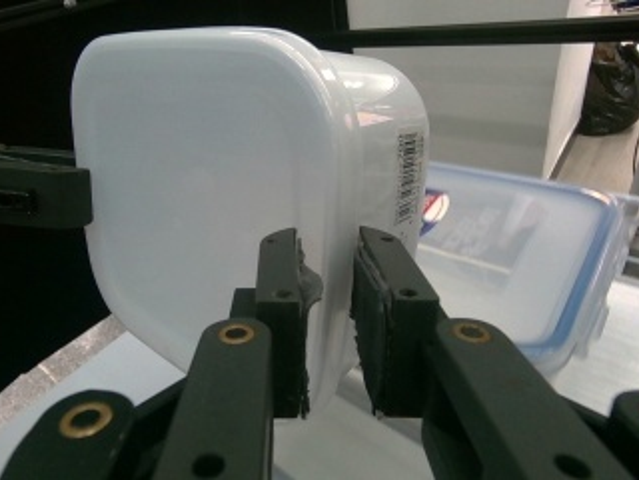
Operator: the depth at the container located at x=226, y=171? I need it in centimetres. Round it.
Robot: Estimated at 13 centimetres.
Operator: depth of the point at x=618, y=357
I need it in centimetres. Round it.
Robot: It's about 23 centimetres away.
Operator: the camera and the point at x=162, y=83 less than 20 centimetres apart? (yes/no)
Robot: yes
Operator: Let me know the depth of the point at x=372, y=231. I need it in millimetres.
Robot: Around 104 millimetres.
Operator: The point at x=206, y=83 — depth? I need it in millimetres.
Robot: Depth: 122 millimetres.
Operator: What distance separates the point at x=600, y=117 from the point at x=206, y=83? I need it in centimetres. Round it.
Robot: About 239 centimetres, straight-line.
